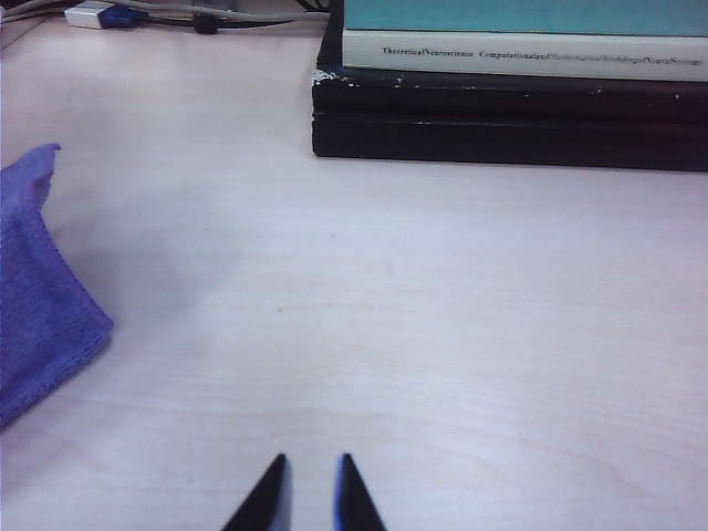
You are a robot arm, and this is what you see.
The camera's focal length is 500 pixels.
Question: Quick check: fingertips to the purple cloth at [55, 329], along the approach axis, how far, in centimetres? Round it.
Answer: 10 centimetres

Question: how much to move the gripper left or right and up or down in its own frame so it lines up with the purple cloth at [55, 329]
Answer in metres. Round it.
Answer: left by 0.12 metres, then down by 0.05 metres

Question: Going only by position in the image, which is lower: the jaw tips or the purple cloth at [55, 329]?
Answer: the jaw tips

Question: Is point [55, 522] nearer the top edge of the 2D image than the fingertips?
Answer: no

